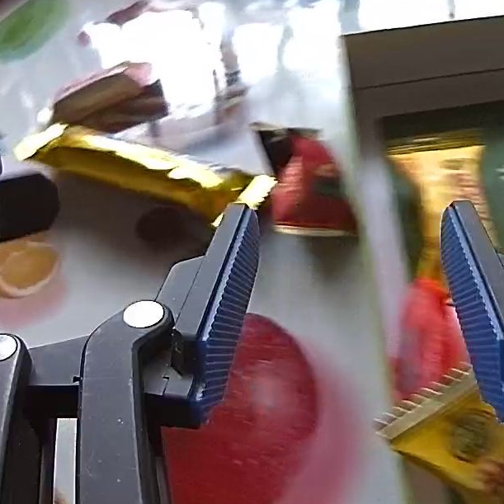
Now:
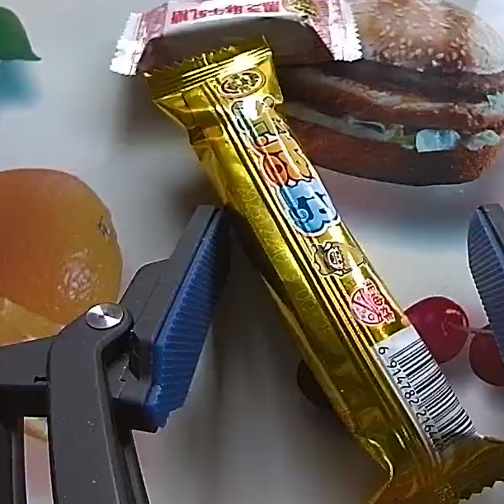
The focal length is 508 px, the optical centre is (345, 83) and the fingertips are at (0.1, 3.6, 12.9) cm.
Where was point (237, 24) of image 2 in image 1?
[93, 84]
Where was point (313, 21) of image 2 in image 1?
[131, 71]
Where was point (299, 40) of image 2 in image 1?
[124, 83]
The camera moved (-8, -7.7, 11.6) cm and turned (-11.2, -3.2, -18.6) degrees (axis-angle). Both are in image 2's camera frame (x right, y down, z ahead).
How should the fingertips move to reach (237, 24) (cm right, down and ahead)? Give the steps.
In image 1: (93, 84)
Lens distortion: too large to triangulate
Depth ≈ 14.7 cm
Right of the camera = (x − centre x) × depth / focal length = (237 − 345) × 14.7 / 508 = -3.1 cm
Down from the camera = (y − centre y) × depth / focal length = (24 − 83) × 14.7 / 508 = -1.7 cm
From the fingertips = (right, down, depth) − fingertips = (-3.1, -1.7, 14.7) − (0.1, 3.6, 12.9) = (-3.2, -5.3, 1.8) cm
If I closed now, would that point be between the fingertips? no
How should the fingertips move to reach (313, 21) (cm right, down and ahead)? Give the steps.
In image 1: (131, 71)
Lens distortion: too large to triangulate
Depth ≈ 15.3 cm
Right of the camera = (x − centre x) × depth / focal length = (313 − 345) × 15.3 / 508 = -1.0 cm
Down from the camera = (y − centre y) × depth / focal length = (21 − 83) × 15.3 / 508 = -1.9 cm
From the fingertips = (right, down, depth) − fingertips = (-1.0, -1.9, 15.3) − (0.1, 3.6, 12.9) = (-1.1, -5.5, 2.4) cm
If I closed now, would that point be between the fingertips? no
